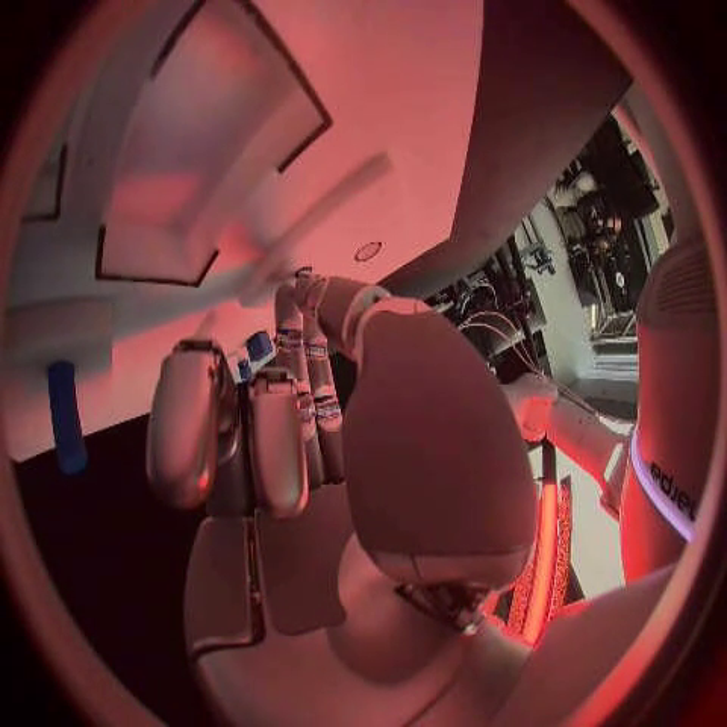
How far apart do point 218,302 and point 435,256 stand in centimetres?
27.0

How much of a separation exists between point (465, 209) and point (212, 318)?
23.8 cm

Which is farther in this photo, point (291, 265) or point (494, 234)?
point (494, 234)

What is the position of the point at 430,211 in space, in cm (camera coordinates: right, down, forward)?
(5.9, -10.0, 14.6)

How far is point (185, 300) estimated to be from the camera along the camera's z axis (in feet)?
0.287

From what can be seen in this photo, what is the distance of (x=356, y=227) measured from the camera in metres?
0.119

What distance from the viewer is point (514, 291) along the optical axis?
513 millimetres

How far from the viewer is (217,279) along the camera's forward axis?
91 mm

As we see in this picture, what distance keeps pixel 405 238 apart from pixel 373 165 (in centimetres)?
9.7

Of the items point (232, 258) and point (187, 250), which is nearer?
point (187, 250)

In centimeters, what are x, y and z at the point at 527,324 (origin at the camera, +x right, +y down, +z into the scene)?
(53.9, -9.7, 52.1)

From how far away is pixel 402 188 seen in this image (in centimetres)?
10.5

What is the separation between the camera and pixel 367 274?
200mm

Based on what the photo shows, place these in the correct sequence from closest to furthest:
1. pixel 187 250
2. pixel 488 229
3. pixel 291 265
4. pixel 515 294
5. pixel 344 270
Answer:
1. pixel 187 250
2. pixel 291 265
3. pixel 344 270
4. pixel 488 229
5. pixel 515 294

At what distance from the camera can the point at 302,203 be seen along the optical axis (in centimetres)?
8.0

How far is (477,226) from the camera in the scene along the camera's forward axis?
0.226 meters

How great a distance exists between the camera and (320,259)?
0.128 metres

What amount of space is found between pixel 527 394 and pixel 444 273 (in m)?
0.302

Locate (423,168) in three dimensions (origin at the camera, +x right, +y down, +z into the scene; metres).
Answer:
(0.037, -0.091, 0.096)

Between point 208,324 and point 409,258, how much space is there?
0.209 m

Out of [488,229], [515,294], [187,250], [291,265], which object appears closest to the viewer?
[187,250]

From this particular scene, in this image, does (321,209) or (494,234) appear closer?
(321,209)

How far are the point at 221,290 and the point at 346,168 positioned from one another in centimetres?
8.6
